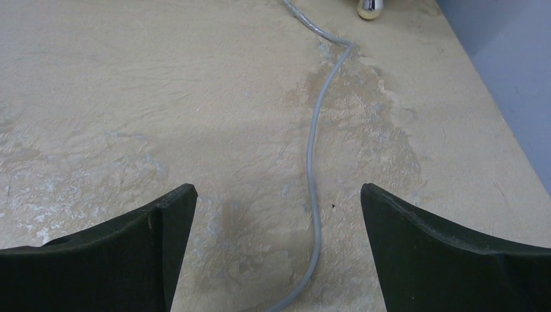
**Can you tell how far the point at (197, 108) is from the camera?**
214 millimeters.

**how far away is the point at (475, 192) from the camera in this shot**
223 millimeters.

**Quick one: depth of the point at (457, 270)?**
69 millimeters.

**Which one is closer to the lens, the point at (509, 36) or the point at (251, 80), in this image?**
The point at (251, 80).

